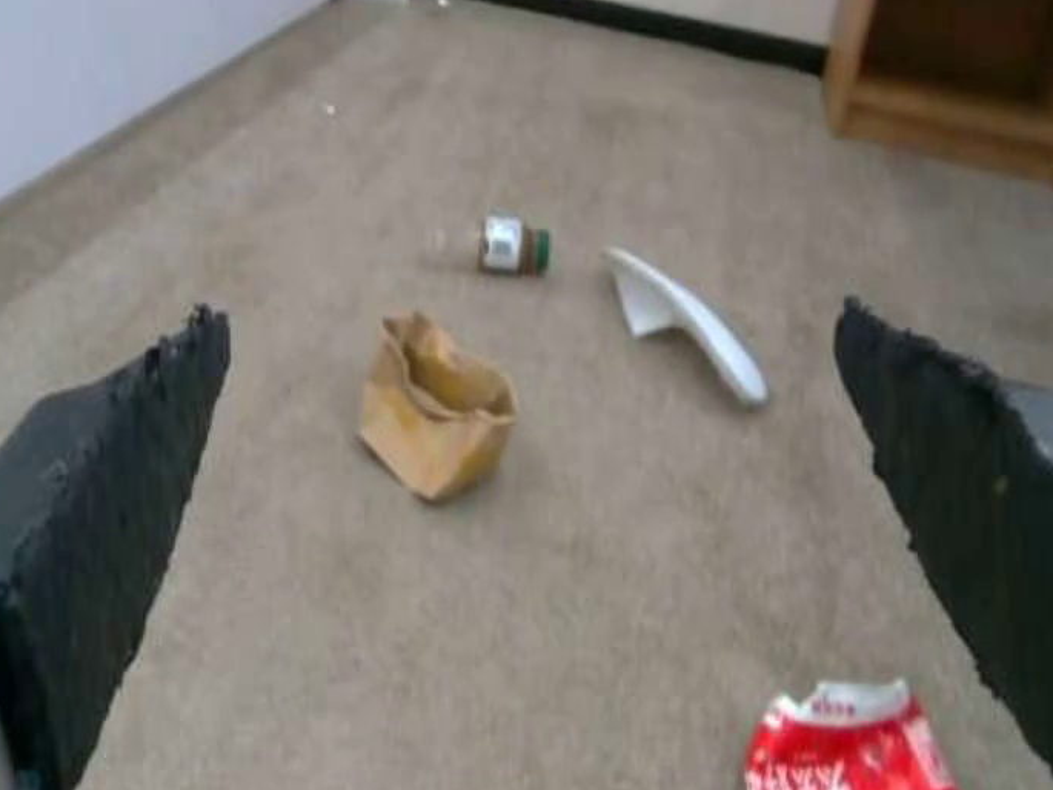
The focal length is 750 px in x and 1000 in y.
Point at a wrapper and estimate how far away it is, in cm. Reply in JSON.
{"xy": [850, 764], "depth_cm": 53.2}
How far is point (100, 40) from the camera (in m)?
1.116
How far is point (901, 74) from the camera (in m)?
1.523
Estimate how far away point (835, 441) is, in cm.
82.1
